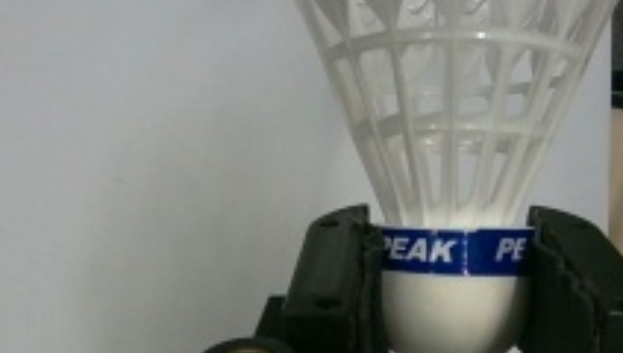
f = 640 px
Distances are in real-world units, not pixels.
The vector from the point at (603, 316) to the point at (465, 16) has a length of 4.0 cm.
As far as I can tell, the point at (465, 16) is 7.9 cm from the camera.
The picture puts the point at (154, 77) at a depth of 31.4 cm.
The 3D distance between the point at (468, 104) and the point at (456, 266) comes to 2.3 cm.
The segment joining the point at (60, 10) and the point at (154, 77) has a length of 6.2 cm.
The scene depth at the point at (339, 316) is 7.3 cm.
From the viewpoint of this photo, the point at (603, 316) is 6.9 cm away.
